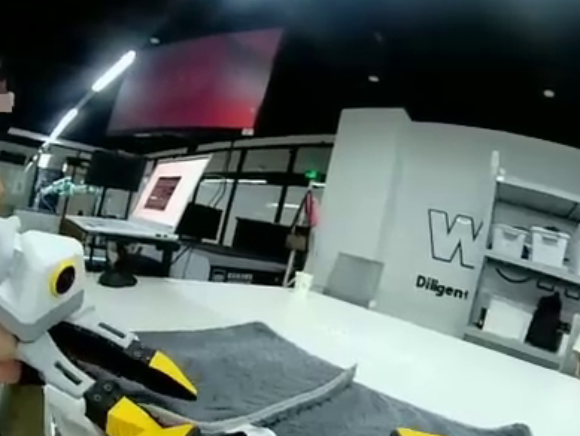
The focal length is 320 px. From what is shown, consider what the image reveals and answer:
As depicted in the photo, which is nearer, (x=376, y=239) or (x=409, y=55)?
(x=409, y=55)

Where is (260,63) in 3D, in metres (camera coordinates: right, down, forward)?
(-0.078, -0.433, 0.798)

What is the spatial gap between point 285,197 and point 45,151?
4679 mm

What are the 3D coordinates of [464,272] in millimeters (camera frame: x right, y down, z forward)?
(1532, 408, 2445)

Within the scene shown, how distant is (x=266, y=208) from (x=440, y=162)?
97.55 inches

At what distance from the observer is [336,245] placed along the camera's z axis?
9.651ft

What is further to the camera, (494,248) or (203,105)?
(494,248)

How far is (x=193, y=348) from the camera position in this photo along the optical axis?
0.374 m

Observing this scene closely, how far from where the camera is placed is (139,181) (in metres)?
2.634

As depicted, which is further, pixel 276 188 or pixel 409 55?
pixel 276 188

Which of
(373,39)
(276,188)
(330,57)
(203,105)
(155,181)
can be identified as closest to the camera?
(203,105)

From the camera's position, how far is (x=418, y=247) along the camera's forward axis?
273.7 centimetres

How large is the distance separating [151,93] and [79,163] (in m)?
5.405

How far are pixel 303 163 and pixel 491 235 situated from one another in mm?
2749

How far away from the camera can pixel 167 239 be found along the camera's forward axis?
76.6 centimetres

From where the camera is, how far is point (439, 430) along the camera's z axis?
271mm

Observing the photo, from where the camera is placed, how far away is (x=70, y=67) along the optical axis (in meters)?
3.058

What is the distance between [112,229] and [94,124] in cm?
533.7

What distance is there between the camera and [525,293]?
2.056m

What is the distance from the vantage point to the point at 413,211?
9.285ft

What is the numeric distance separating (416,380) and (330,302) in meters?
0.735

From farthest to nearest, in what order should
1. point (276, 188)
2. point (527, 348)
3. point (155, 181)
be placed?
point (276, 188) → point (527, 348) → point (155, 181)

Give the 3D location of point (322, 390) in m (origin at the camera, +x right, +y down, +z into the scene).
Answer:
(0.039, 0.195, 0.320)
